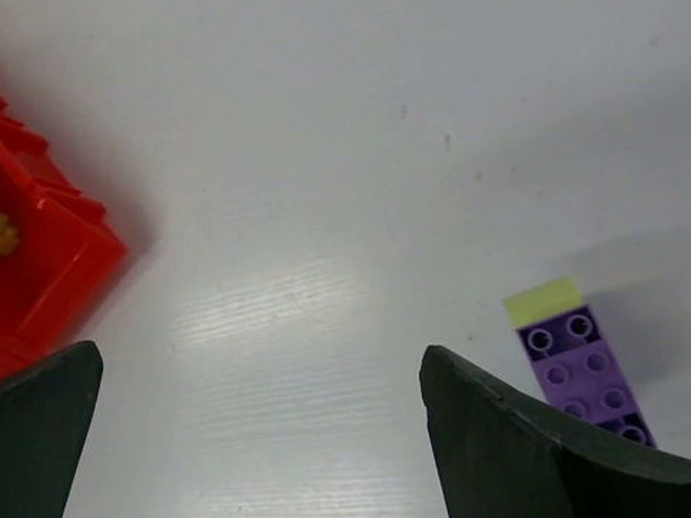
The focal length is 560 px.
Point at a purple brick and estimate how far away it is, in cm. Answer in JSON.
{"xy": [575, 367], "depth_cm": 23.3}
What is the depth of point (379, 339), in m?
0.360
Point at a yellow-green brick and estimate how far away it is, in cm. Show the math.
Pixel: (554, 298)
Endpoints: (508, 315), (577, 289)
Span in the image = √((577 − 508)² + (315 − 289)²) = 74 px
Real span ≈ 3.3 cm
Depth = focal length × real span / span in the image = 560 × 3.3 / 74 = 25.0 cm
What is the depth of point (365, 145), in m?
0.371
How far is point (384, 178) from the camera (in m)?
0.365
